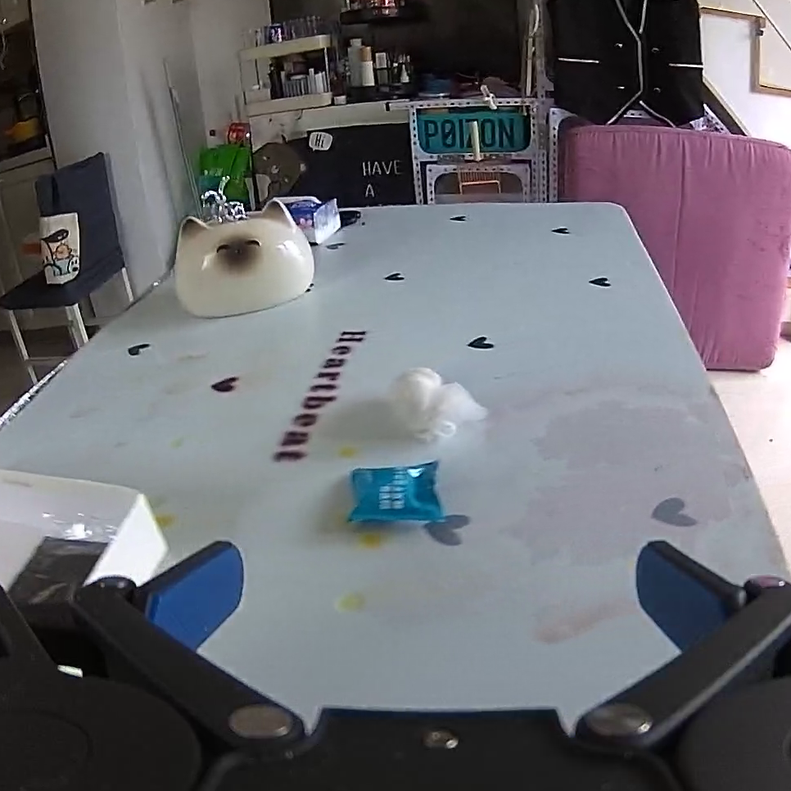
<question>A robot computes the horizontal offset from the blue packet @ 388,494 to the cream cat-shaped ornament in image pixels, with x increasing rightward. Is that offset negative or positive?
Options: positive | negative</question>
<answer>negative</answer>
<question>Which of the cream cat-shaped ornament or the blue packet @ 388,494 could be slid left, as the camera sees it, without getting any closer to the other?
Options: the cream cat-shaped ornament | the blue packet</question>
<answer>the cream cat-shaped ornament</answer>
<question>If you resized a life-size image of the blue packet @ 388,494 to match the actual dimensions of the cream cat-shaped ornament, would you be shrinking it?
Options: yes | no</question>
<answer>no</answer>
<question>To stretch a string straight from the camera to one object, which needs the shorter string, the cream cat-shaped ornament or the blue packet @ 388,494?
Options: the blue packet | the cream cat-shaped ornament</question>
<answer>the blue packet</answer>
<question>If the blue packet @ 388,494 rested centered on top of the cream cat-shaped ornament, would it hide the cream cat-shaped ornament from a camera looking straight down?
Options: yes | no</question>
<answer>no</answer>
